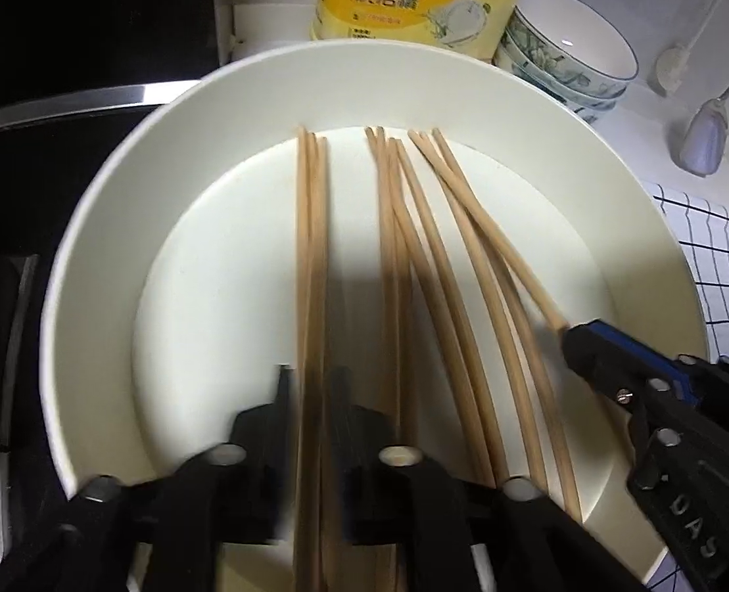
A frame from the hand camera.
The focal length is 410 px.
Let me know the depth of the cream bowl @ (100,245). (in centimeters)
12.5 centimeters
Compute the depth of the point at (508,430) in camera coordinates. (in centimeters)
17.5 centimeters
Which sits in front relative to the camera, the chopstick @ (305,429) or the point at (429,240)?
the chopstick @ (305,429)
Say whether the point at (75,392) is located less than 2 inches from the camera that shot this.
no
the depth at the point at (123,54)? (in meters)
0.204 meters
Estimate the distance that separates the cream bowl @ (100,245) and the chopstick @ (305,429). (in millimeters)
106 millimeters
